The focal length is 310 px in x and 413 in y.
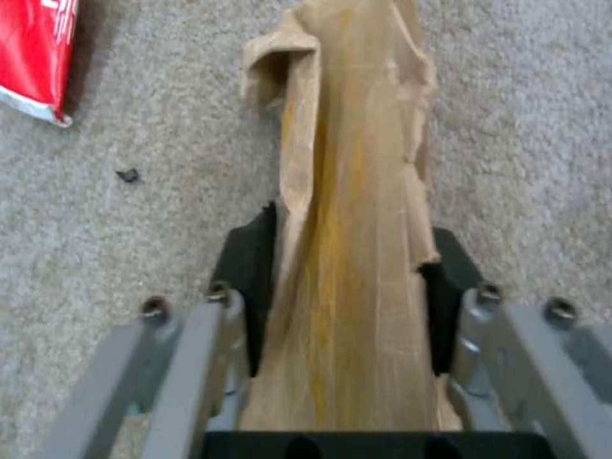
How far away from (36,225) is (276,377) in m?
0.14

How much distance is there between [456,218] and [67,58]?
0.20m

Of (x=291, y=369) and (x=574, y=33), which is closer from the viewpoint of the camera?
(x=291, y=369)

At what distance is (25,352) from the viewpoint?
14.7cm

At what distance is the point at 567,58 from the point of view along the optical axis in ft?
0.48

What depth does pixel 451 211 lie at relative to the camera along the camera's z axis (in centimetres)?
13.9

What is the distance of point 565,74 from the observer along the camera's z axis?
14.6 centimetres

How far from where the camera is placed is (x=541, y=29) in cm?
15.1

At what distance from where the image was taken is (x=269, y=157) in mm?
152

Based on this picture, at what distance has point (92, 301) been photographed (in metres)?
0.15

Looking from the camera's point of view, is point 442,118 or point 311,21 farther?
point 442,118

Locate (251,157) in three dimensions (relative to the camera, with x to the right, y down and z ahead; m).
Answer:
(-0.027, -0.027, 0.153)

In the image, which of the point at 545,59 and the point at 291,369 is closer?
the point at 291,369

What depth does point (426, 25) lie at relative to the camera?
15.6 cm

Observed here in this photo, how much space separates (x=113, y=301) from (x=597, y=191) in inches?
8.75

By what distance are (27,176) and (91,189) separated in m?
0.04

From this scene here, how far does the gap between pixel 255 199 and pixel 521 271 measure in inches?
4.72

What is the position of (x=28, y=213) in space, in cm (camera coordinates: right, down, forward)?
(-14.5, -0.7, 16.1)

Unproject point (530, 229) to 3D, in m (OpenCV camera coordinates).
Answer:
(0.098, -0.001, 0.134)

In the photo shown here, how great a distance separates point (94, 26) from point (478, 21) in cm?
21.3

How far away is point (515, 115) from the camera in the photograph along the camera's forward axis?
14.4 cm
